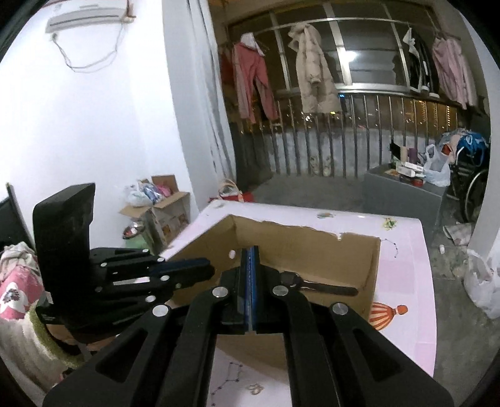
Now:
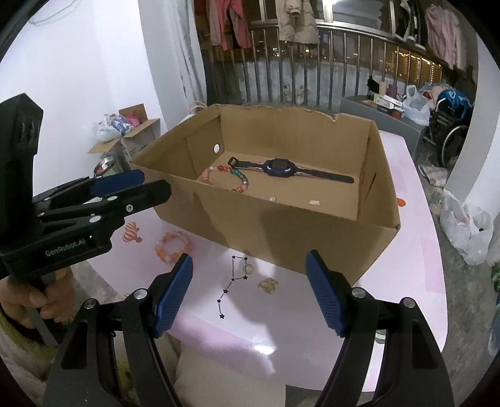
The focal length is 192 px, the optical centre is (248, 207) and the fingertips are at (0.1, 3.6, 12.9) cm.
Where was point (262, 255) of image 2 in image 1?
[256, 364]
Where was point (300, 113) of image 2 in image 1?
[308, 230]
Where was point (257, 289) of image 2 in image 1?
[245, 391]
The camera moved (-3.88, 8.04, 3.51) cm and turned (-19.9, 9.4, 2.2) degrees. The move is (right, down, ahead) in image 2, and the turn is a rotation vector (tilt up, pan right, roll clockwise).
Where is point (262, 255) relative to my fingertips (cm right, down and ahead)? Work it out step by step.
In image 1: (256, 364)
Lens distortion: too large to triangulate
Estimated depth ≈ 20.9 cm
Right of the camera = (x − centre x) × depth ÷ focal length = (262 − 248) × 20.9 ÷ 192 = 1.5 cm
Down from the camera = (y − centre y) × depth ÷ focal length = (255 − 207) × 20.9 ÷ 192 = 5.2 cm
Offset = (right, down, depth) − fingertips = (1.5, 5.2, 20.9) − (0.1, 3.6, 12.9) = (1.4, 1.6, 8.0) cm
Would closing now pinch that exact spot? no
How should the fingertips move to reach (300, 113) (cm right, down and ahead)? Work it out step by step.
In image 1: (308, 230)
Lens distortion: too large to triangulate
Estimated depth ≈ 27.5 cm
Right of the camera ≈ 8.4 cm
Down from the camera ≈ -15.2 cm
Offset = (right, down, depth) − fingertips = (8.4, -15.2, 27.5) − (0.1, 3.6, 12.9) = (8.3, -18.8, 14.6) cm
Would closing now pinch that exact spot? no
